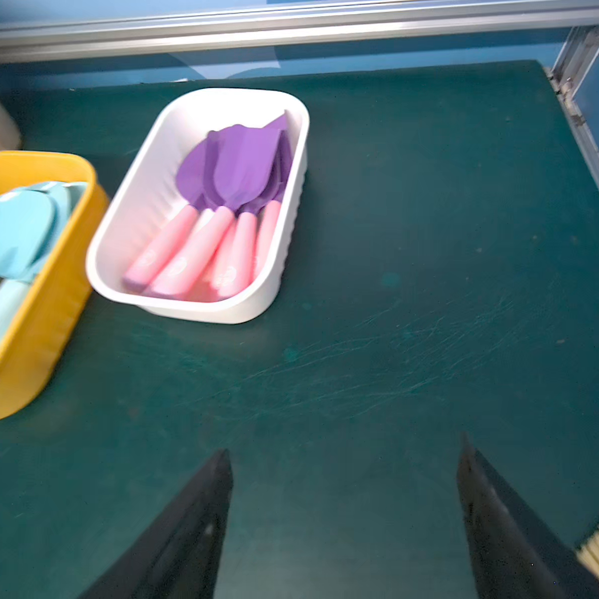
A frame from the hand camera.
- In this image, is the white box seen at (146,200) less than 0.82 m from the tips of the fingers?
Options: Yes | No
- Yes
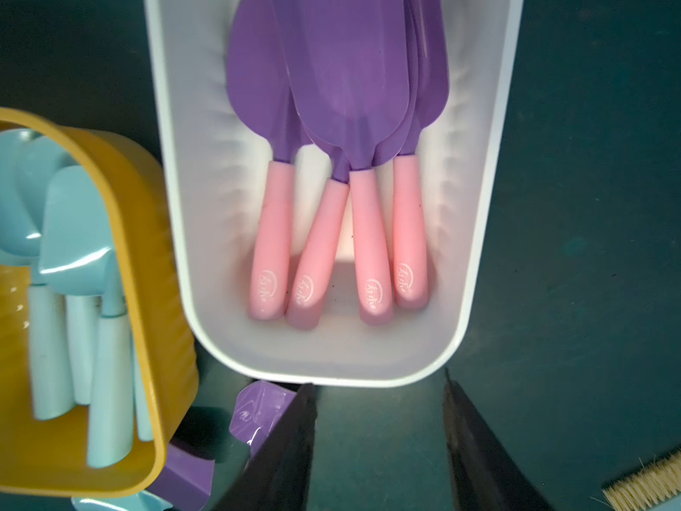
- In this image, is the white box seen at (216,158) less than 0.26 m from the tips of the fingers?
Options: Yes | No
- Yes
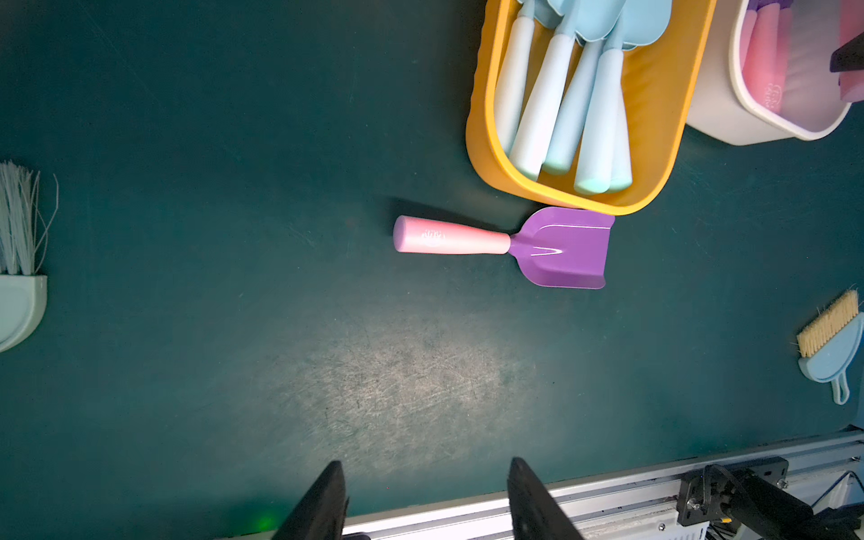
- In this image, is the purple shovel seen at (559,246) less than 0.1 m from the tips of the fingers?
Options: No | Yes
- No
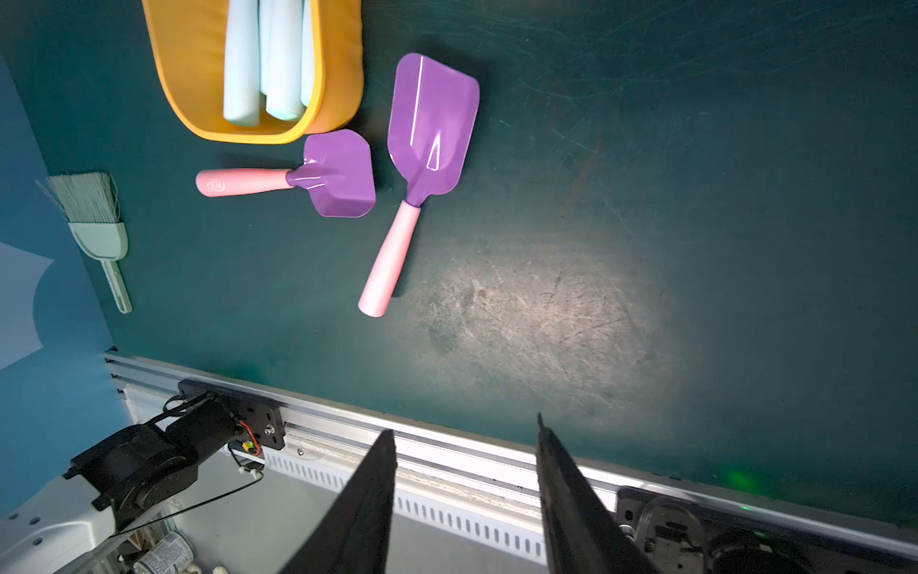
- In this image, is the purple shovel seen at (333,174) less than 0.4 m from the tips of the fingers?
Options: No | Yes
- Yes
